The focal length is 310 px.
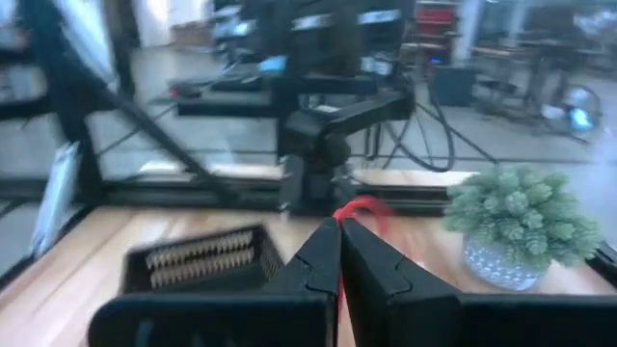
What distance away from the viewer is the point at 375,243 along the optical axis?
83 millimetres

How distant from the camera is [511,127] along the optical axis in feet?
11.839

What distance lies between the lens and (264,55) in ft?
0.939

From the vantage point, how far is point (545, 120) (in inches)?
138.82

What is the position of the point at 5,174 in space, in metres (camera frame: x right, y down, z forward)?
(-0.538, -0.002, 0.547)

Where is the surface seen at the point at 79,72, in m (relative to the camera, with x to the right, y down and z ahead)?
(-0.301, -0.135, 0.404)

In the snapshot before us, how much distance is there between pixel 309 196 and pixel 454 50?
4.045 metres

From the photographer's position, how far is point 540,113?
11.674ft

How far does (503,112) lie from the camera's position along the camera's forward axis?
3752 mm

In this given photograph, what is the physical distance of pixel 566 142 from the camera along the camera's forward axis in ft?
10.624

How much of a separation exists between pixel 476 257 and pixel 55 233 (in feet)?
1.801

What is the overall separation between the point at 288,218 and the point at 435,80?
159.63 inches

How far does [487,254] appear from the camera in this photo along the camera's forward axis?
0.357 meters

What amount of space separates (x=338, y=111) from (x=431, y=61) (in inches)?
156.11

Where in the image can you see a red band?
[362, 204]

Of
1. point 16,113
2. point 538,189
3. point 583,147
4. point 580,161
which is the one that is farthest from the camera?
point 583,147

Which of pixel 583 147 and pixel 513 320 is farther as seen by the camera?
pixel 583 147

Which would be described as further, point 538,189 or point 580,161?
point 580,161
